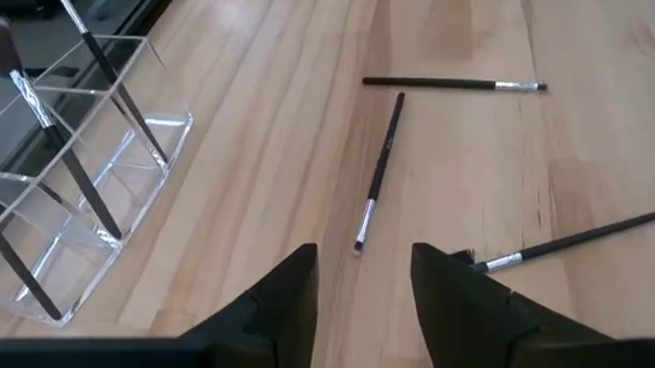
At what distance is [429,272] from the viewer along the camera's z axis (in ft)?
0.291

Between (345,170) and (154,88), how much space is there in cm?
21.4

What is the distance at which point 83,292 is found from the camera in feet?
0.814

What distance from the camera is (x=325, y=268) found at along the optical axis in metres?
0.234

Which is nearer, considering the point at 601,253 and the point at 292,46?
the point at 601,253

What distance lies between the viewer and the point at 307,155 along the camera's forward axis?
0.290 metres

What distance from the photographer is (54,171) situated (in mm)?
320

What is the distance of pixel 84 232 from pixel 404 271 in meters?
0.224

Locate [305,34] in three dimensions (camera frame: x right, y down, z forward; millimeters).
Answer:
(-21, -146, 385)

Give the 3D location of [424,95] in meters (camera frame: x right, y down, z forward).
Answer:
(0.077, -0.070, 0.308)

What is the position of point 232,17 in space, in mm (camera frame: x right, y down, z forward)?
(-102, -179, 424)

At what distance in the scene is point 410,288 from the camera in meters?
0.219

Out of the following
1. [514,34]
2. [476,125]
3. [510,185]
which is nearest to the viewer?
[510,185]

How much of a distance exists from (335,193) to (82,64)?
0.984ft

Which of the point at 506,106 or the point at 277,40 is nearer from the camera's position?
the point at 506,106

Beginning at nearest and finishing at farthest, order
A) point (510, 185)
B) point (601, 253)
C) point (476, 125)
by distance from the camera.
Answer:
point (601, 253) < point (510, 185) < point (476, 125)

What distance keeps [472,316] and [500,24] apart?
0.349 metres

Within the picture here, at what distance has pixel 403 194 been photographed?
0.843ft

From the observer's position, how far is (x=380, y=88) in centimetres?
32.2

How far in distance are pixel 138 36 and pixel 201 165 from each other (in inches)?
7.19

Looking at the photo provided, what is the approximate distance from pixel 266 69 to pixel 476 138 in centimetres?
19.6

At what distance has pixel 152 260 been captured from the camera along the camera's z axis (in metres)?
0.255
